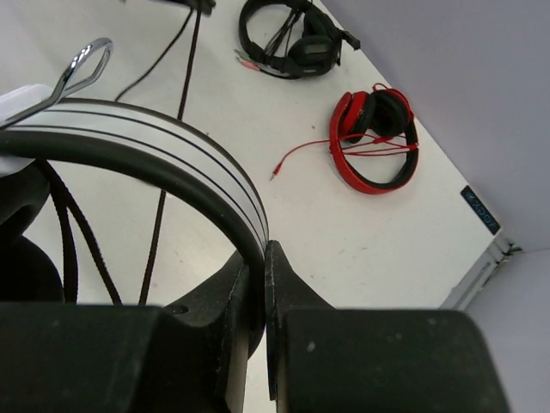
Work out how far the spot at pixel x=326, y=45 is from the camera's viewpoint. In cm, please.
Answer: Looks like 57.7 cm.
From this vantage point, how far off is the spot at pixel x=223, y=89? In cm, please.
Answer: Looks like 58.0 cm.
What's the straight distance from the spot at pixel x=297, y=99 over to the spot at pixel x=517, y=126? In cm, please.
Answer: I'd say 37.6 cm.
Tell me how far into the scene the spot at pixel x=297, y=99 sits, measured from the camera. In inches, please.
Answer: It's roughly 24.3 in from the lens.
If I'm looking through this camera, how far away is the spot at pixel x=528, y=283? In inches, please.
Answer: Maybe 23.0 in.
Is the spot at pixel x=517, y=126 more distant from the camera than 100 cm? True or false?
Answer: False
